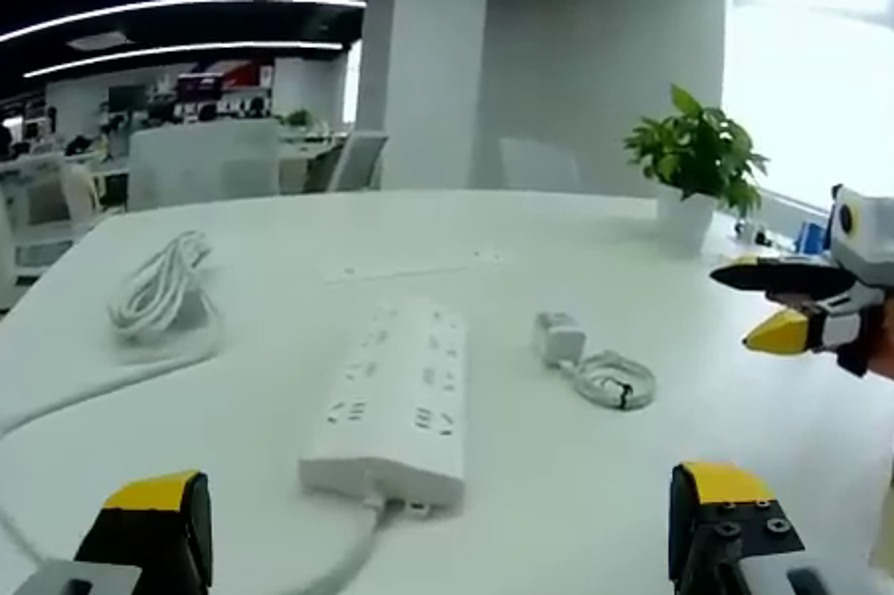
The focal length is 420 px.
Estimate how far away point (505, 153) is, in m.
1.47
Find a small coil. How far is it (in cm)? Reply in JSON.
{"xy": [618, 378], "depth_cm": 32.5}
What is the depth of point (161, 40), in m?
3.71
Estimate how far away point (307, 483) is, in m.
0.21
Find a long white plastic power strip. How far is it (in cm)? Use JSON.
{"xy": [392, 400], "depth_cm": 24.8}
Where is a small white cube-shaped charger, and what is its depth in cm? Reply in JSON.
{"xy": [558, 337], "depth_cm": 34.3}
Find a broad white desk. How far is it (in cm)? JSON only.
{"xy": [610, 576], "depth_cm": 15.9}
